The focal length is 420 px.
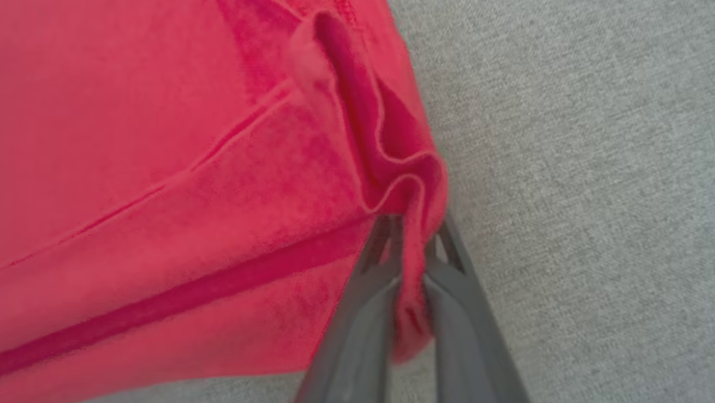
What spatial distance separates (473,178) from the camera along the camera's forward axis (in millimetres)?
116

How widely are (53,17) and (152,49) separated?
1.63 inches

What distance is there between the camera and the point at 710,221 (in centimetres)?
10.0

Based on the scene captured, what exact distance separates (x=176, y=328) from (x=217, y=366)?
0.016m

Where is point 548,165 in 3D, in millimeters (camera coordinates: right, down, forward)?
(54, -10, 112)

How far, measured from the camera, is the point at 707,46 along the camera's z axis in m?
0.108

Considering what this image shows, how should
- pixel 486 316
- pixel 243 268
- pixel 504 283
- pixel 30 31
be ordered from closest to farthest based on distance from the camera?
1. pixel 486 316
2. pixel 504 283
3. pixel 243 268
4. pixel 30 31

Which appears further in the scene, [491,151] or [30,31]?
[30,31]

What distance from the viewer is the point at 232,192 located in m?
0.134

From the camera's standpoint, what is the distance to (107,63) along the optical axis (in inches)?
5.96

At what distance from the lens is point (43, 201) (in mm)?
149

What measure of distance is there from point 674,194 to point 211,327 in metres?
0.137

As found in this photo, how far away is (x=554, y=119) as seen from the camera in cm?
11.4

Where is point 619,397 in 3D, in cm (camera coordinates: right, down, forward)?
(6.9, 5.2, 10.1)

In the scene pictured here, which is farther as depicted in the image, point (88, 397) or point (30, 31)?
point (30, 31)

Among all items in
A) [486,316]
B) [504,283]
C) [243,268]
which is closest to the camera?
[486,316]

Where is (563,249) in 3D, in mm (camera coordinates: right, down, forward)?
(57, 13, 108)

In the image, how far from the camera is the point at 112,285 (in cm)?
13.7

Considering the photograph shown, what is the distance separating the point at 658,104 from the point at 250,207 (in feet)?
0.406

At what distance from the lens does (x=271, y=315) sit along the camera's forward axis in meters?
0.127

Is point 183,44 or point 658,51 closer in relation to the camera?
point 658,51

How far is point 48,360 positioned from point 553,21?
0.186 m

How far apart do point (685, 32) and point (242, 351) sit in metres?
0.162
